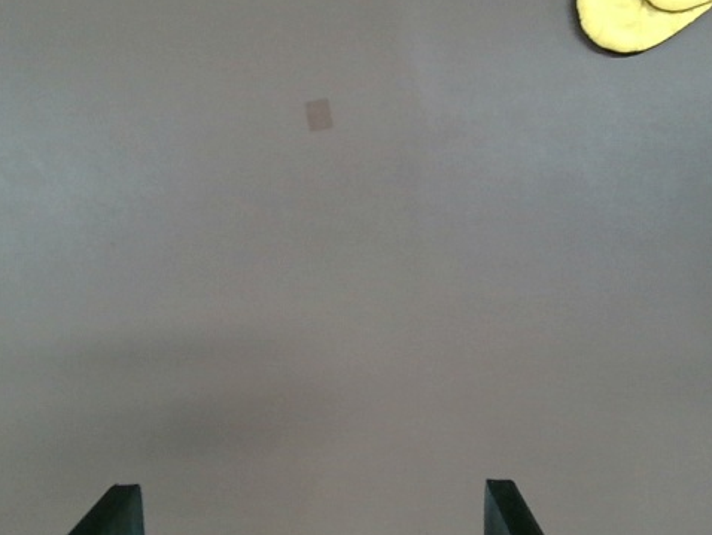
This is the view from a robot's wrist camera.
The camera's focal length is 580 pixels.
Measured from the camera, pixel column 697, row 391 is 587 millimetres away.
Measured from the camera, pixel column 6, row 33 is 577 millimetres away.
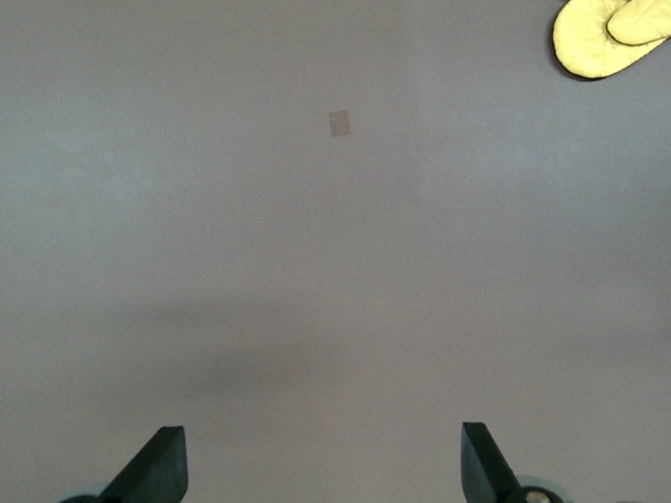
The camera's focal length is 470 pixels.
Measured from the camera, pixel column 189, row 58 is 574 millimetres away.
Measured from the camera, pixel column 414, row 94 is 557 millimetres away.
